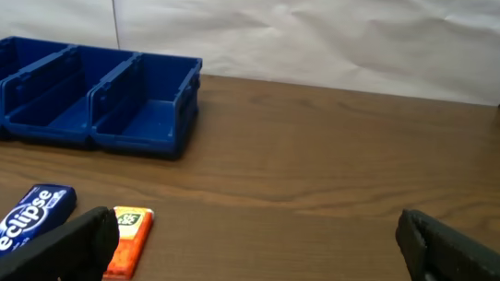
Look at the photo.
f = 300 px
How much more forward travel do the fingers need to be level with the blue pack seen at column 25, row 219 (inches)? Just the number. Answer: 4.0
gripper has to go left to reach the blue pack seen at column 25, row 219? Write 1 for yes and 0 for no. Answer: 1
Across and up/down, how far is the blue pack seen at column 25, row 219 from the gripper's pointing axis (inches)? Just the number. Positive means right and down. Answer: -7.8, 4.7
